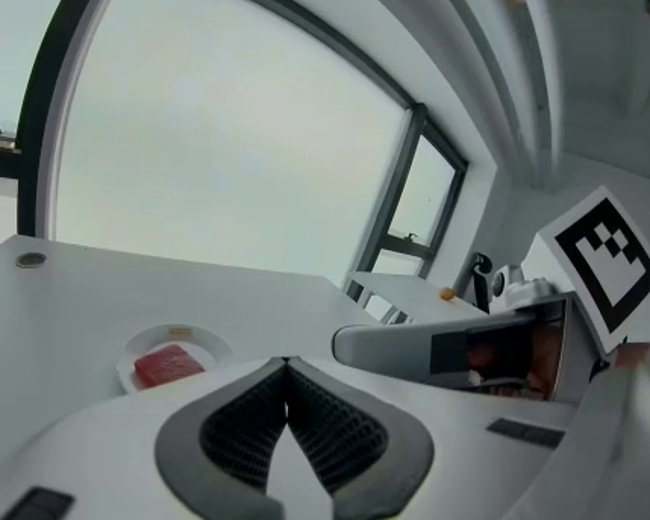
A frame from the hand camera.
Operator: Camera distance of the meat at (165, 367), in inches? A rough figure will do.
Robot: ~8 inches
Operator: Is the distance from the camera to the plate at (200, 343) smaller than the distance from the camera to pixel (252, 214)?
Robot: yes
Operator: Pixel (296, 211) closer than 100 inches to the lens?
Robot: yes
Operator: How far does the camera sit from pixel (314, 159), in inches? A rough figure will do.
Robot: ~40 inches
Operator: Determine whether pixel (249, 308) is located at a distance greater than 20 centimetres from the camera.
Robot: yes
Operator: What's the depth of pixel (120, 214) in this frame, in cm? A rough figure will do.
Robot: ~61 centimetres
